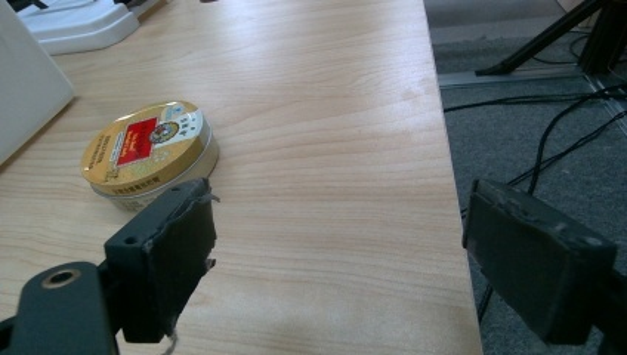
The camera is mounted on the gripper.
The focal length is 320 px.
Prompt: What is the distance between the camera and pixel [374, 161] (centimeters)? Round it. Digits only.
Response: 16

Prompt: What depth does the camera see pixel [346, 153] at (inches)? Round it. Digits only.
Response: 7

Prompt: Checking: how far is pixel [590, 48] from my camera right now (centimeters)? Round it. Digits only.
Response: 105

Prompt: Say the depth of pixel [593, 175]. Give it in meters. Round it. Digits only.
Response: 0.84

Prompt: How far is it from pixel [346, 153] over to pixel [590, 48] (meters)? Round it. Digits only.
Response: 1.33

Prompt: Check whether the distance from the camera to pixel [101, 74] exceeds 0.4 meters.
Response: No

